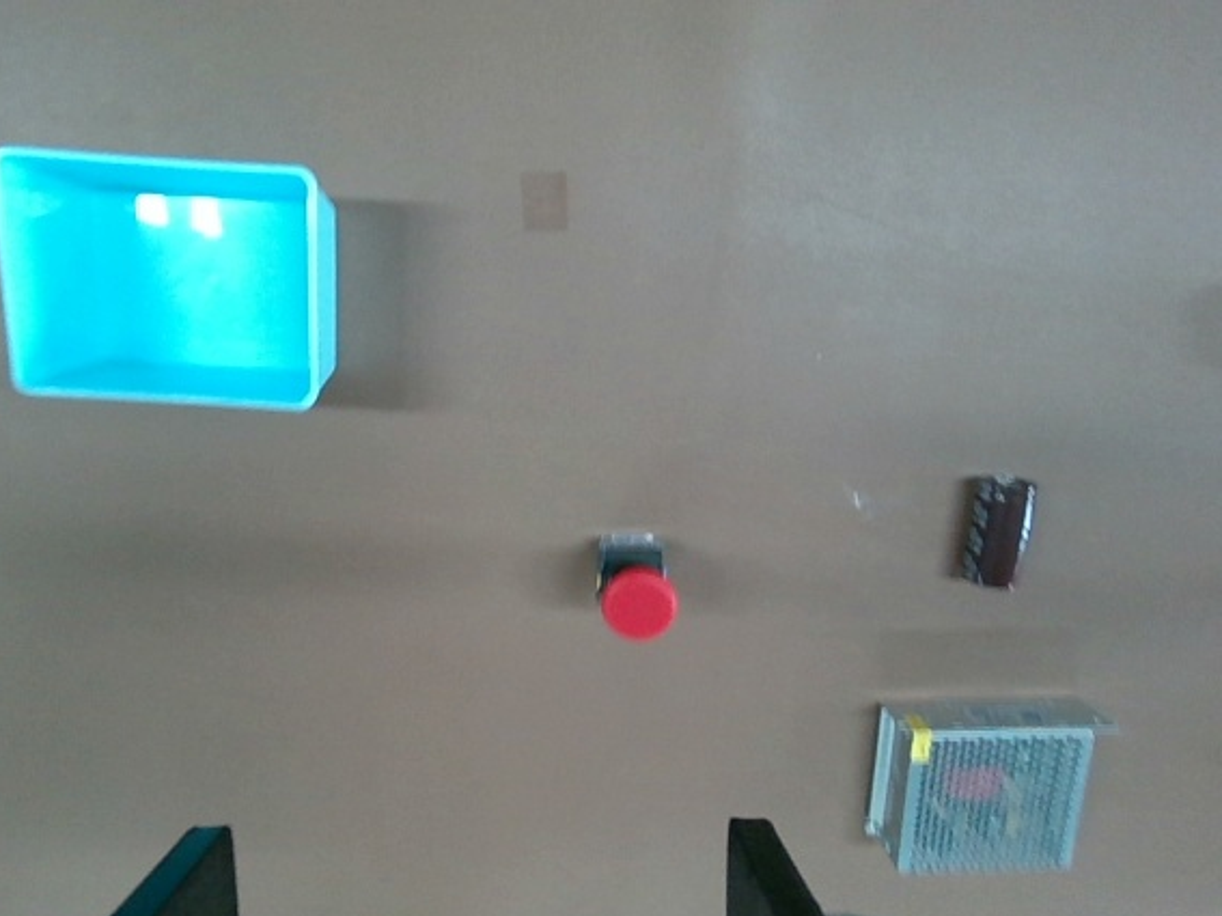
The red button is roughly four centimetres across.
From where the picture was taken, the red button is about forty-three centimetres away.
